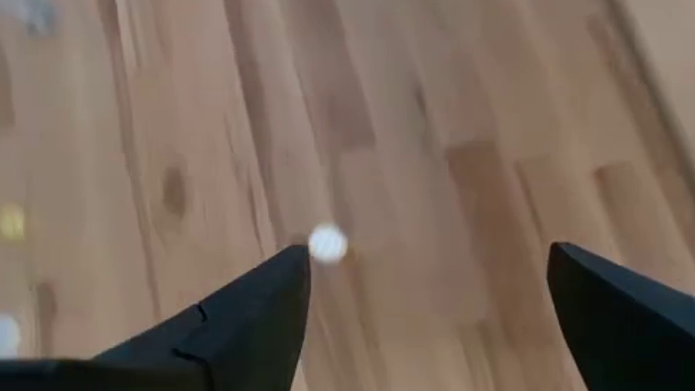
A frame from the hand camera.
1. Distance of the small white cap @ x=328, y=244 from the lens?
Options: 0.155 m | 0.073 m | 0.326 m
0.326 m
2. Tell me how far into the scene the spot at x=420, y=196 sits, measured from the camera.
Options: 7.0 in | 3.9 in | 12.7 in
12.7 in
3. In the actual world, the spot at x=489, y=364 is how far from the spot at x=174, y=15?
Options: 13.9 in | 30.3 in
13.9 in
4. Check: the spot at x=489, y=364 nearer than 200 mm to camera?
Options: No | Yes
No
